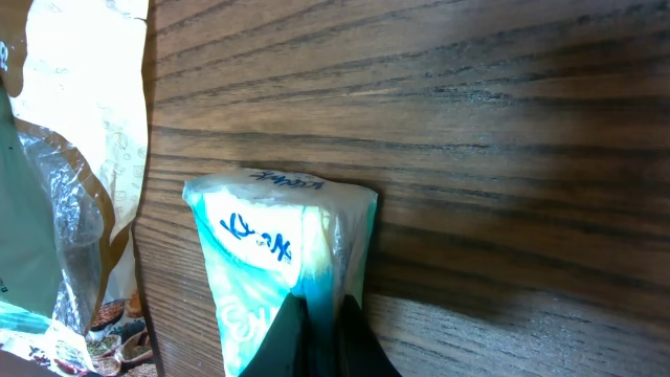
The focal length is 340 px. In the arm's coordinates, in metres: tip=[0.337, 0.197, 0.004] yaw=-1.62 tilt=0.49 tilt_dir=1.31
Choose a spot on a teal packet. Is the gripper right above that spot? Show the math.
Teal packet: at (262, 251)
Spot straight below the gripper: (331, 311)
Gap right in the picture ≈ -0.018 m
Gap up in the picture ≈ 0.017 m
Picture right, in the arm's axes = (cos(yaw), sin(yaw)) = (cos(-1.62), sin(-1.62)) = (-0.049, -0.999)
Picture up, in the arm's axes = (-sin(yaw), cos(yaw)) = (0.999, -0.049)
Move = gap right × picture right + gap up × picture up = -0.018 × (-0.049, -0.999) + 0.017 × (0.999, -0.049) = (0.018, 0.017) m
New position = tip + move = (0.337, 0.197) + (0.018, 0.017) = (0.355, 0.214) m
Length of the move = √(0.018² + 0.017²) = 0.025 m
Lined up (within 0.02 m)? 0.025 ≥ 0.02, so no
